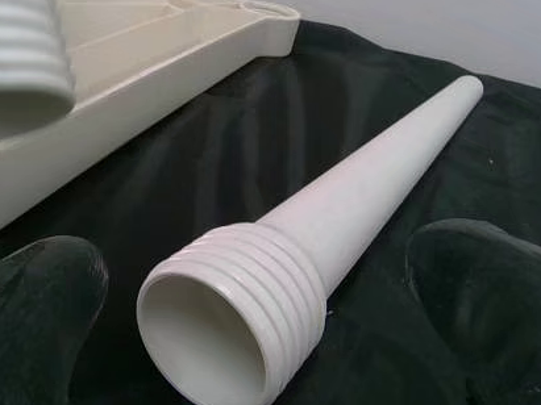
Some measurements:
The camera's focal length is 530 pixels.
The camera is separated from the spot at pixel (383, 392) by 6 inches.
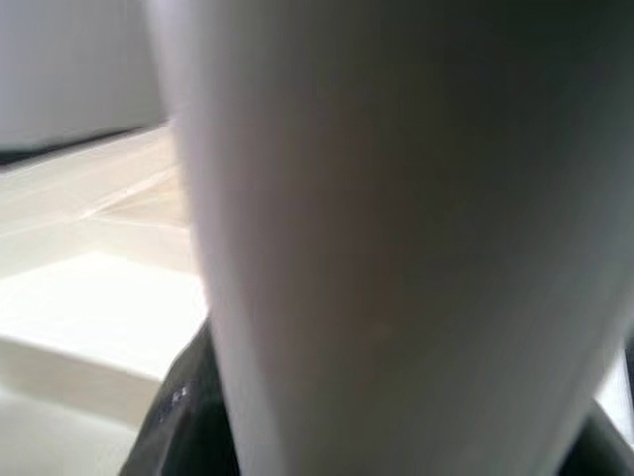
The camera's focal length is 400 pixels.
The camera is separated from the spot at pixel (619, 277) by 3 inches.
